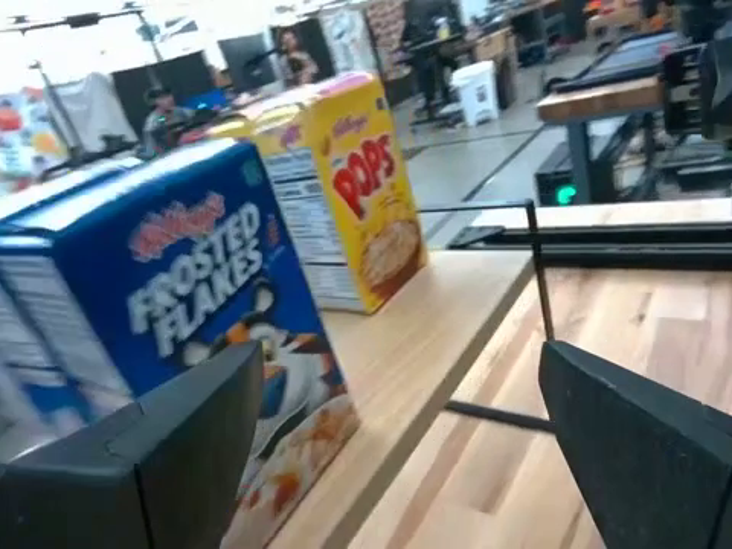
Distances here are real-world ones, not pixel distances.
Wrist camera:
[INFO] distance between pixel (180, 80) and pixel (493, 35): 314.7 cm
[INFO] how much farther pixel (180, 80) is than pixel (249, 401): 382.1 cm
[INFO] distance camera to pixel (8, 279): 13.8 cm
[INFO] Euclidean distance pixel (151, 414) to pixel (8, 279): 10.0 cm
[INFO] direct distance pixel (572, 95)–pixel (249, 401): 163.8 cm
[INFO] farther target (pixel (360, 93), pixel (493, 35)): pixel (493, 35)
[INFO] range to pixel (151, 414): 7.0 cm
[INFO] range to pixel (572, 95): 149.0 cm
